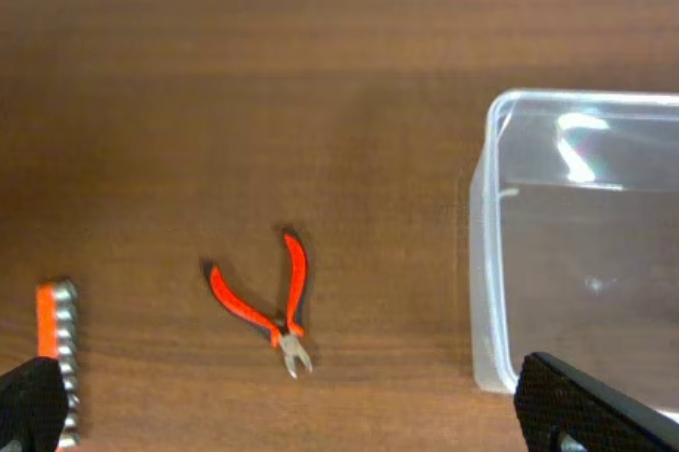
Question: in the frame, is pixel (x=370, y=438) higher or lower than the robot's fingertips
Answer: Pixel (x=370, y=438) is lower in the frame.

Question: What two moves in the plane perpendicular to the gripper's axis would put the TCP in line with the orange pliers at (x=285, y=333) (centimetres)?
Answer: Move the gripper 0.7cm left and 15.6cm down.

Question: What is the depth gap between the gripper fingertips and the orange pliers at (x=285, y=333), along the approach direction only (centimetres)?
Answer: It's 19.8cm.

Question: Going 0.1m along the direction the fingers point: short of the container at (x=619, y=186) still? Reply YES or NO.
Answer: YES

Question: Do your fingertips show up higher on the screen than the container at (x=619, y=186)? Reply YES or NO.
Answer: NO.

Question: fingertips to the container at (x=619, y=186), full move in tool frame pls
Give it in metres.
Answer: It's 0.251m right, 0.072m down and 0.269m forward.

